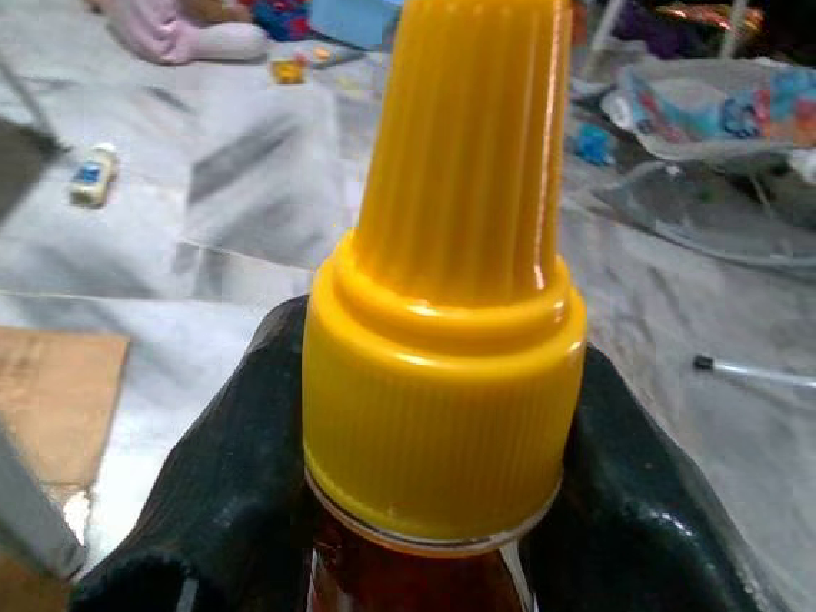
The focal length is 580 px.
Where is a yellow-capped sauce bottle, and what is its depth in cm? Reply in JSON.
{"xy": [445, 282], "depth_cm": 5.6}
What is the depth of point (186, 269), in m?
1.015
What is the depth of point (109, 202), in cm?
106.1
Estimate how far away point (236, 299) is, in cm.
100.5
